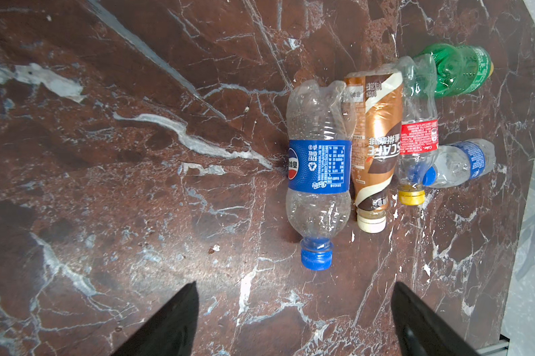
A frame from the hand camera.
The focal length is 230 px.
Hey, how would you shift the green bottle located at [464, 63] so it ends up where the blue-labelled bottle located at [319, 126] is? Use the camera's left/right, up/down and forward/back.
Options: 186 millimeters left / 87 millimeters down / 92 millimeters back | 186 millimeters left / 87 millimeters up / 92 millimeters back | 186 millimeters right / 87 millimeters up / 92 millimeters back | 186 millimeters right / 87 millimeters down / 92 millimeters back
186 millimeters left / 87 millimeters down / 92 millimeters back
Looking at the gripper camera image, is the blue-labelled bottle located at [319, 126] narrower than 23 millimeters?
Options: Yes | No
No
